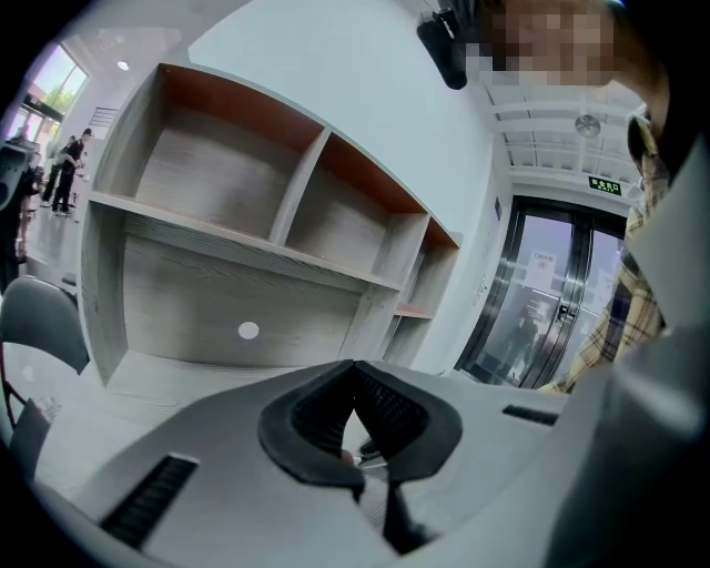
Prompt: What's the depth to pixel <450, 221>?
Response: Around 73.2 centimeters

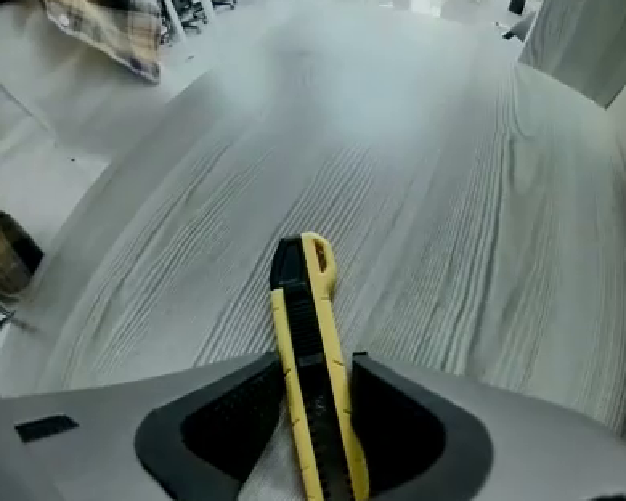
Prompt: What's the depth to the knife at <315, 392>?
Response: Around 10.6 centimeters

